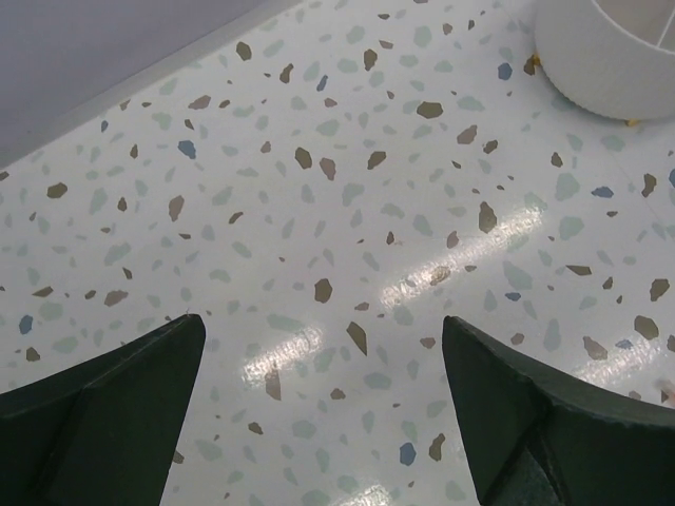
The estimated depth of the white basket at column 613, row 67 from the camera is 0.26 m.
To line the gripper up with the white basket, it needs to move 0.18 m to the right.
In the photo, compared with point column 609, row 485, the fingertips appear higher.
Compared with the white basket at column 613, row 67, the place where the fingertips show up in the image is lower.
